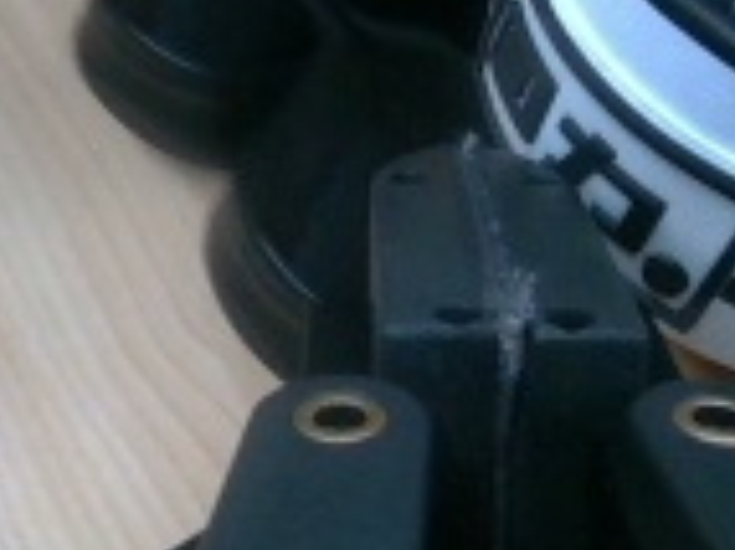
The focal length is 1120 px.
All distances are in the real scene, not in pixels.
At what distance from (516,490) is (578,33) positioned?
4.7 centimetres

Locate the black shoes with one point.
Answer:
(295, 43)

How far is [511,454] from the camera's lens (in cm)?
8.5

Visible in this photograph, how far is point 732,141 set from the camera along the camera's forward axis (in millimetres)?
118

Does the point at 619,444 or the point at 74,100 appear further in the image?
the point at 74,100

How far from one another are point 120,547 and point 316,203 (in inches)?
4.10

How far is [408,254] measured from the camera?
0.094 metres

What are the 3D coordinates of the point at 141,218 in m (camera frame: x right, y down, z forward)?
(-0.069, -0.018, 0.340)

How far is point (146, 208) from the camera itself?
0.342 meters

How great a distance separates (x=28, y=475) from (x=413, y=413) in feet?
0.803

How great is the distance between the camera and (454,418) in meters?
0.085

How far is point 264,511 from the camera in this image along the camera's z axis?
2.65 inches

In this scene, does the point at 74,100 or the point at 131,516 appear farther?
the point at 74,100

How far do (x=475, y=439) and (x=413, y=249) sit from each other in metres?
0.018

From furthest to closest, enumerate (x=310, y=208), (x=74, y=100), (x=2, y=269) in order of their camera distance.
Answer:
(x=74, y=100) > (x=2, y=269) > (x=310, y=208)

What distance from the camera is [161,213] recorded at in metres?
0.342

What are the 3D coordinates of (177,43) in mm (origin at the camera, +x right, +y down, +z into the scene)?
(-52, -63, 301)

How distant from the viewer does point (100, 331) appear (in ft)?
1.052
